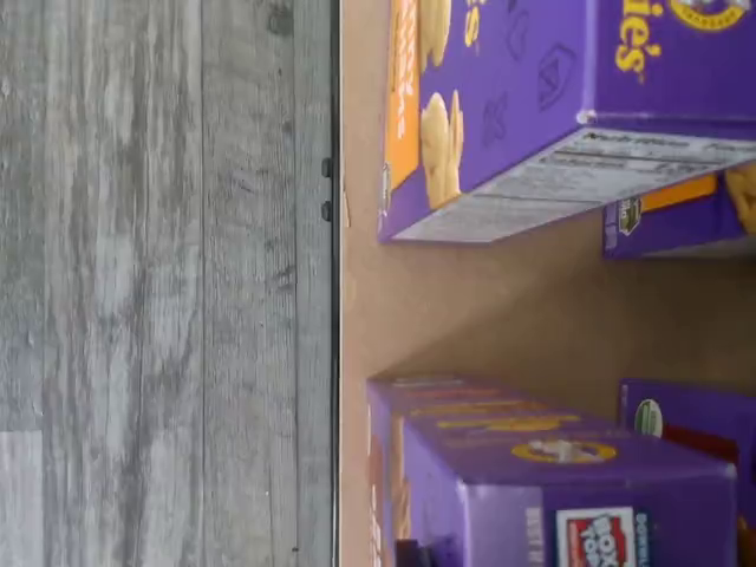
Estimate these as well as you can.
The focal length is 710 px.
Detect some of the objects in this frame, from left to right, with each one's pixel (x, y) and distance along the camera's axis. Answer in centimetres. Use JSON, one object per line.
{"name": "purple snack box", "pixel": [504, 118], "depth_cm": 15.4}
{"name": "purple snack box", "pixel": [705, 226], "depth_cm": 25.6}
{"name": "purple snack box", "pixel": [722, 425], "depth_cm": 25.6}

